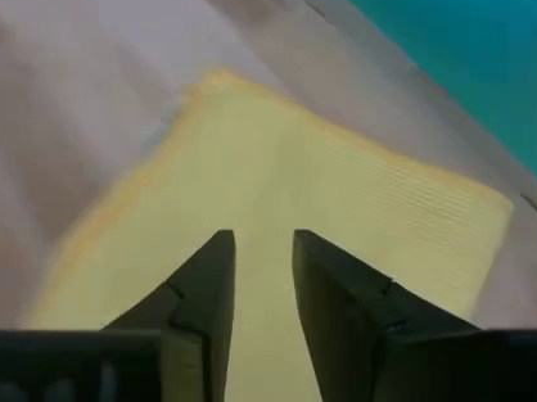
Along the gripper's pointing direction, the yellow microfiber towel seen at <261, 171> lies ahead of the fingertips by 0.080 metres.
